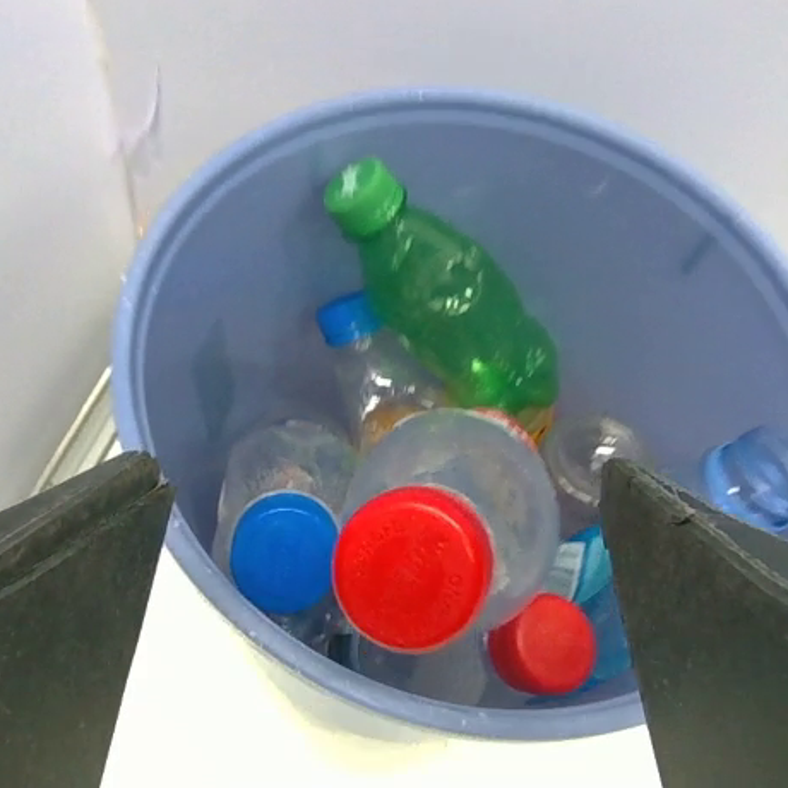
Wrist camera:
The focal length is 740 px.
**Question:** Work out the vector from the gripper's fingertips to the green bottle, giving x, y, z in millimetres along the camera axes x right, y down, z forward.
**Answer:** 21, -57, 158

